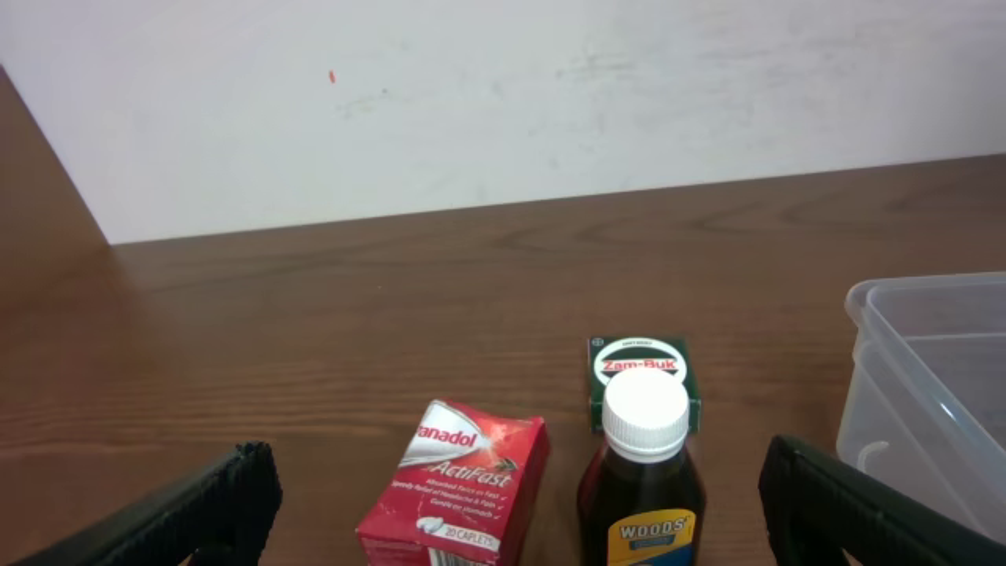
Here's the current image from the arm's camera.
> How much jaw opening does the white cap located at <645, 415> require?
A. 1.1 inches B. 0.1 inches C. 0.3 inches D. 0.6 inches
A.
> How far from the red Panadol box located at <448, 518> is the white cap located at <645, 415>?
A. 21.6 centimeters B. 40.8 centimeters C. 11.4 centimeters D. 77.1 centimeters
C.
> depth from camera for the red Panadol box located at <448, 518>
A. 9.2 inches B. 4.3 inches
A.
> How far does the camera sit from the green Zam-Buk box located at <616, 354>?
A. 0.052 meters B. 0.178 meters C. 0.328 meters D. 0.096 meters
C.
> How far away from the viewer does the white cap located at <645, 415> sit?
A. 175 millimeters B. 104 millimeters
A.
